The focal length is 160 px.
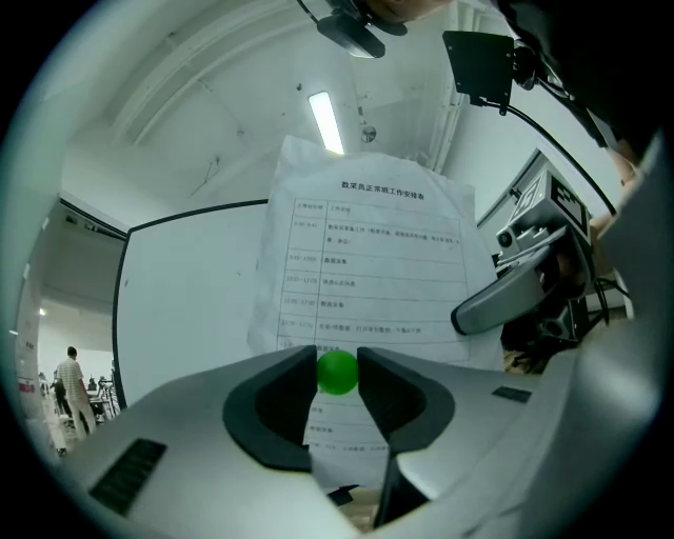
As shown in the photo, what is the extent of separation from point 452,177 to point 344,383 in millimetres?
3908

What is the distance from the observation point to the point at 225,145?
5.318 ft

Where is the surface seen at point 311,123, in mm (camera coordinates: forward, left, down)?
(1787, 357, -2087)

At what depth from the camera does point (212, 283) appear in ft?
1.092

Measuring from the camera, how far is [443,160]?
217.9 cm

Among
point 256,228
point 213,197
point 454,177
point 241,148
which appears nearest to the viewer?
point 256,228

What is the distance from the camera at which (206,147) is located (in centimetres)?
150.7

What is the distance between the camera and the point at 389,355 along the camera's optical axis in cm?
8.5

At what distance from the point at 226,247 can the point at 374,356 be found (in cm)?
45.1

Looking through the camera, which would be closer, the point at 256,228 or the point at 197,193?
the point at 256,228

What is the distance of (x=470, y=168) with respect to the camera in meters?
2.089

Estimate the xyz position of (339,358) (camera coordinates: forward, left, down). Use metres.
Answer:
(0.099, -0.002, 0.060)

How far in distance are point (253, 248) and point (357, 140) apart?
238.2 cm

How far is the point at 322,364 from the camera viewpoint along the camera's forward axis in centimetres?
9.7

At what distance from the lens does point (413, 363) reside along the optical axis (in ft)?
0.220

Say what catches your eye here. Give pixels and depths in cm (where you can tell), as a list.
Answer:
- paper [370, 252]
- distant person [71, 382]
- magnet [338, 372]: 9.5 cm

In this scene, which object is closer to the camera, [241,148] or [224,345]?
[224,345]

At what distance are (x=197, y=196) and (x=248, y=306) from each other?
282.3 cm
